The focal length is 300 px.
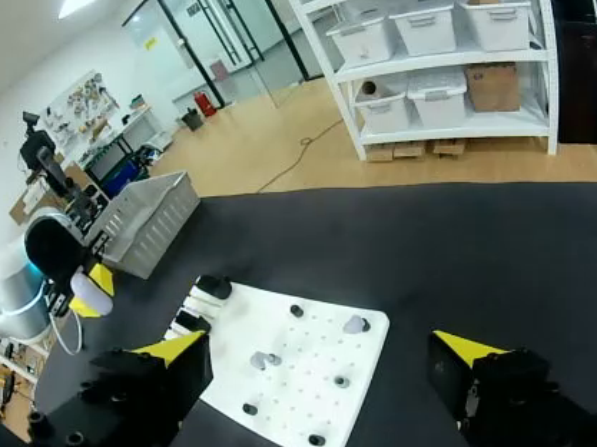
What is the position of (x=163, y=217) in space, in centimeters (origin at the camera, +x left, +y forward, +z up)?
(27.0, 56.6, 1.4)

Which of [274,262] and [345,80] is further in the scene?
[345,80]

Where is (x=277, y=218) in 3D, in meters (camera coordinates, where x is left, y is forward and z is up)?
(0.034, 0.477, 0.008)

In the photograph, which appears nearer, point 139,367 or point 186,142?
point 139,367

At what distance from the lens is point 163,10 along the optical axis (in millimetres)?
3141

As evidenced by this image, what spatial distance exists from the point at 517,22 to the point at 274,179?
178.5 cm

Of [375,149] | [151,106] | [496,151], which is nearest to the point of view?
[496,151]

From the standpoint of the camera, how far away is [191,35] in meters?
3.445

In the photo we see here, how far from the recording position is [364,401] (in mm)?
231

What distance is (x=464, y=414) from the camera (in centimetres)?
6.5

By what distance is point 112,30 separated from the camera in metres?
3.228

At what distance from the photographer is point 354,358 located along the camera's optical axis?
260mm

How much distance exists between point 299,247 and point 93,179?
3.727 meters

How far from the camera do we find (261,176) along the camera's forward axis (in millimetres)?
2245

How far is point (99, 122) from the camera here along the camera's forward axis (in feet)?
11.256

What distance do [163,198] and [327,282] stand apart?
38.9cm

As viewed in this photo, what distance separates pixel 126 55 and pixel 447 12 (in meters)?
4.483

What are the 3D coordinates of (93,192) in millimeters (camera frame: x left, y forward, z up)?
(2360, 2887, 361)

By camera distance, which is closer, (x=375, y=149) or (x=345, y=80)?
(x=345, y=80)

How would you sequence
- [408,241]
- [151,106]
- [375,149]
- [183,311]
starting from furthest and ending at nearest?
[151,106] > [375,149] > [183,311] > [408,241]

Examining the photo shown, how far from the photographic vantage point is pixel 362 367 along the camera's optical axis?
25.0 centimetres

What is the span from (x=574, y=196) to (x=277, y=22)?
364.3 centimetres

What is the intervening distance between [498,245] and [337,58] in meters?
1.677
